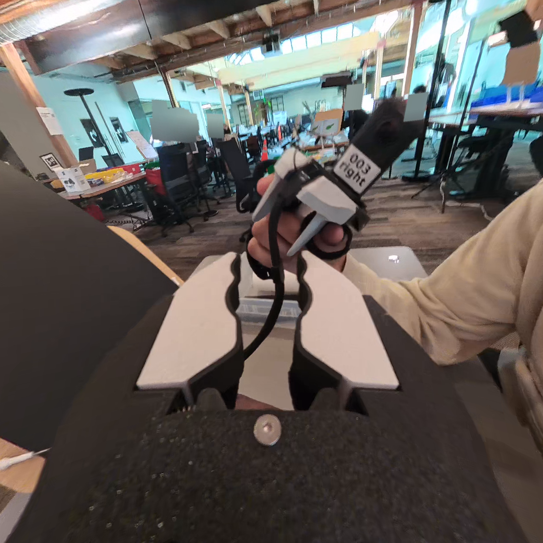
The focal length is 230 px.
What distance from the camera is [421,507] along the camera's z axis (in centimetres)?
3.9

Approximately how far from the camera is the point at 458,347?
1.235ft

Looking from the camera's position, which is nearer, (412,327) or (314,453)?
(314,453)

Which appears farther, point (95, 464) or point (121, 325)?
point (121, 325)

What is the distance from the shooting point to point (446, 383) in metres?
0.06

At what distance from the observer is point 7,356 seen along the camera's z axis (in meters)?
0.26

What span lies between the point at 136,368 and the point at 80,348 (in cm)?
33.8

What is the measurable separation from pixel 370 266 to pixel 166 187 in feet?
9.02

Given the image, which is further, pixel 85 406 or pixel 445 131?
pixel 445 131

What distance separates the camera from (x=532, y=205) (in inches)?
11.94

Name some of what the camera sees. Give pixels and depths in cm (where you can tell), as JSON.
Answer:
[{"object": "clear plastic box", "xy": [264, 310]}, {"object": "cream sleeve", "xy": [440, 293], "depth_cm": 37.2}, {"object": "grey bench", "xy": [264, 367], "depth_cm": 47.5}]

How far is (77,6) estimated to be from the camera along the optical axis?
2.96 metres

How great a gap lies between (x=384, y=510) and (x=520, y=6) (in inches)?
275.07

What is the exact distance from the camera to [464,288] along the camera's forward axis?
35.2 cm

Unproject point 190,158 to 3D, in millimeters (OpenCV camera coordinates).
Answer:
(-1131, -1568, 3169)

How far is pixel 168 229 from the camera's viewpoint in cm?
332.8

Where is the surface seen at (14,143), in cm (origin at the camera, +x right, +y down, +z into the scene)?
(-545.2, -271.8, 483.9)

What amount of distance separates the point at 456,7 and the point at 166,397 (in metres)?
7.30
